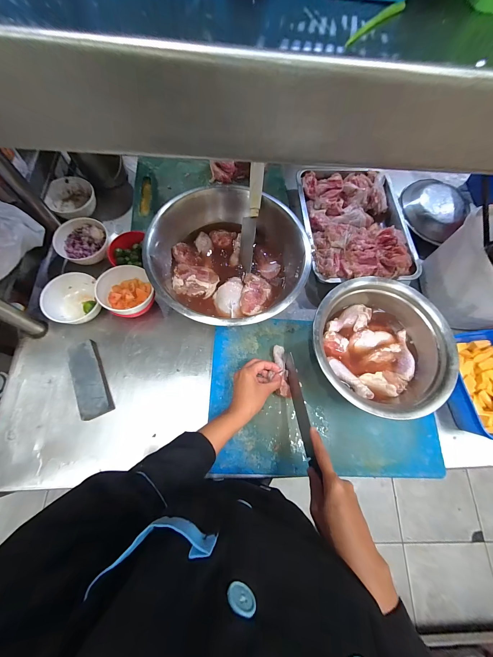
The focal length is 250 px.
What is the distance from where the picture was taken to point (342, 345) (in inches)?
19.46

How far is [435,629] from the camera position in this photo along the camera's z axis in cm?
101.2

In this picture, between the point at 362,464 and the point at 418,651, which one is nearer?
the point at 418,651

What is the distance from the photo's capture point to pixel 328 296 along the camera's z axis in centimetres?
47.2

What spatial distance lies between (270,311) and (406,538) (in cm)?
137.4

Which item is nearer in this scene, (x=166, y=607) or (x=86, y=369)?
(x=166, y=607)

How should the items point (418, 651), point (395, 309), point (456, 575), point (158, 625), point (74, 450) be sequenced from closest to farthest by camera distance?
point (158, 625) < point (418, 651) < point (74, 450) < point (395, 309) < point (456, 575)

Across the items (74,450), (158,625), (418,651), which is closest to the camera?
(158,625)

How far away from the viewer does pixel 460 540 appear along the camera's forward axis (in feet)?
3.791

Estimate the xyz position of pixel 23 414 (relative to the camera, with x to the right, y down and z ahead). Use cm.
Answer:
(-41.5, 16.0, 46.6)

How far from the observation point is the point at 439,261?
0.566 metres

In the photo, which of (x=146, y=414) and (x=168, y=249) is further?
(x=168, y=249)

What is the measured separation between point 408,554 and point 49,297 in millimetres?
1657

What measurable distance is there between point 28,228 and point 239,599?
2.023 ft

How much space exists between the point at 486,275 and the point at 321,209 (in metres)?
0.381

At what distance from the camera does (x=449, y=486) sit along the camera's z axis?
47.63 inches

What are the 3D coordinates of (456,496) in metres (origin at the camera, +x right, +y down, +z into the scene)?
(1.009, 0.805, 1.204)

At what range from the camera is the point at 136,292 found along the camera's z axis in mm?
522

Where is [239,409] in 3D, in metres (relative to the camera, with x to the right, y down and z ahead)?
(-0.012, 0.134, 0.414)

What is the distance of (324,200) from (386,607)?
2.404ft

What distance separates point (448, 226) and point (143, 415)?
859mm

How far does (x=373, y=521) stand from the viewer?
4.053ft

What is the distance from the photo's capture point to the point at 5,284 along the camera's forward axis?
467mm
